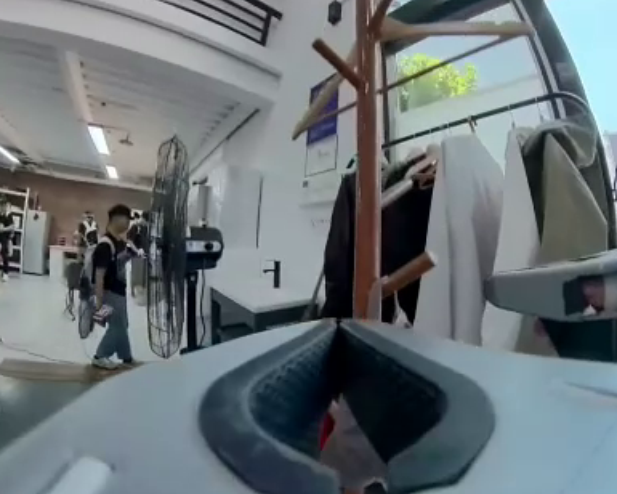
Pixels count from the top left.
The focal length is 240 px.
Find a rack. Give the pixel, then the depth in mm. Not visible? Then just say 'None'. column 367, row 167, 282 millimeters
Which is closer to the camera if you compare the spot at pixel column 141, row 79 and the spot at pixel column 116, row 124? the spot at pixel column 141, row 79
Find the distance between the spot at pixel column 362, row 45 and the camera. 278 millimeters
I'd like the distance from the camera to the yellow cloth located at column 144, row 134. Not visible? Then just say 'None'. None
